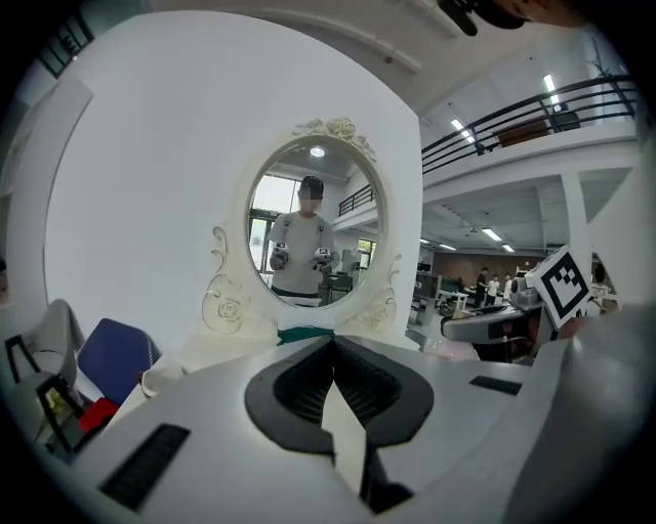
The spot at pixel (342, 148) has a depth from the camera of 47cm.
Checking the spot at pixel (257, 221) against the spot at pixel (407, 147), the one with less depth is the spot at pixel (257, 221).
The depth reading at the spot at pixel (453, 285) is 423cm.
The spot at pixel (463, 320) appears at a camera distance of 14cm.
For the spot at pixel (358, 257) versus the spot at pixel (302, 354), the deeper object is the spot at pixel (358, 257).
